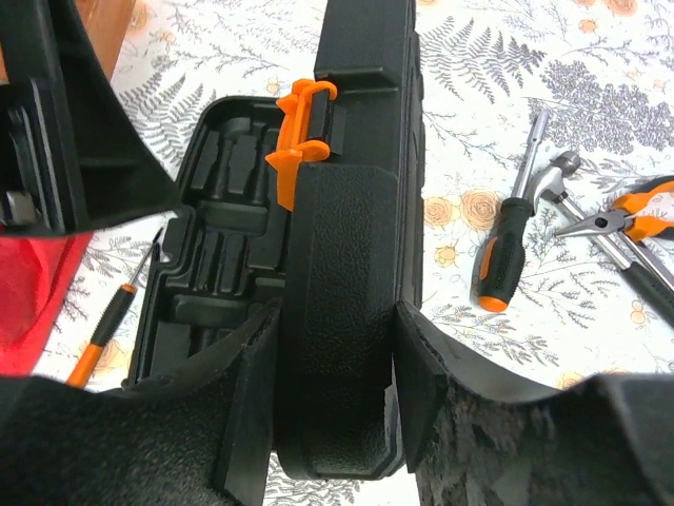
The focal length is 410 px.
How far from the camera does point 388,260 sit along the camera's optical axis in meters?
0.13

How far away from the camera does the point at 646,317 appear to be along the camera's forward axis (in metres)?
0.34

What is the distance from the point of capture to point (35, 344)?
0.930 ft

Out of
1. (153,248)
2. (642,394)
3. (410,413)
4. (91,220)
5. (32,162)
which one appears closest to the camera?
(642,394)

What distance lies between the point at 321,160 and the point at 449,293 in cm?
21.5

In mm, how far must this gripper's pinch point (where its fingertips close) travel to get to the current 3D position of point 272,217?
166

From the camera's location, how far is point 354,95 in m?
0.16

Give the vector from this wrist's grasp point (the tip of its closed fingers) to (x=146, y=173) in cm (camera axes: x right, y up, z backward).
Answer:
(-8.6, 5.6, -3.5)

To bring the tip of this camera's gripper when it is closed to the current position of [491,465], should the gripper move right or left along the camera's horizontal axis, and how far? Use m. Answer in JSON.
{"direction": "right", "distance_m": 0.021}

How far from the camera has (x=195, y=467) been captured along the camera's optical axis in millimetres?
60

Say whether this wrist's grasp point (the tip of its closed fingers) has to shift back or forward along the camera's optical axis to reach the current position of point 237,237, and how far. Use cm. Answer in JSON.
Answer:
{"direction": "forward", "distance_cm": 14.7}

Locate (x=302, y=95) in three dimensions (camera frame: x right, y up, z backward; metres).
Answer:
(-0.014, 0.061, -0.154)

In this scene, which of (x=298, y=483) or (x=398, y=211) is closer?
(x=398, y=211)

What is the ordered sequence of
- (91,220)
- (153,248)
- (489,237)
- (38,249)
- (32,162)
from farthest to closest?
1. (489,237)
2. (153,248)
3. (38,249)
4. (91,220)
5. (32,162)

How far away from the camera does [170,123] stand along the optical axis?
347 mm

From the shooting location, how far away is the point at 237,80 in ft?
1.20

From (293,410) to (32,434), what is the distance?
9.5 centimetres

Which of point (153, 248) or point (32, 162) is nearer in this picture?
point (32, 162)

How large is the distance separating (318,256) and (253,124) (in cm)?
22.9

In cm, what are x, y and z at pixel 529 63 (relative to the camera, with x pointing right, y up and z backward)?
(18.6, 19.1, -40.2)

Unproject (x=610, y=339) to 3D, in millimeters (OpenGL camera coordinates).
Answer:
(221, -67, -334)

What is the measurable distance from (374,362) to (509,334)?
240 mm

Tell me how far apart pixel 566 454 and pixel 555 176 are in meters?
0.36

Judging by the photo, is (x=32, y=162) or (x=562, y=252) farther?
(x=562, y=252)

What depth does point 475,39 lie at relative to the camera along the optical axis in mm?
403

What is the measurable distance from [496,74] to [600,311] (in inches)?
9.35

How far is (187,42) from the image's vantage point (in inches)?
14.60
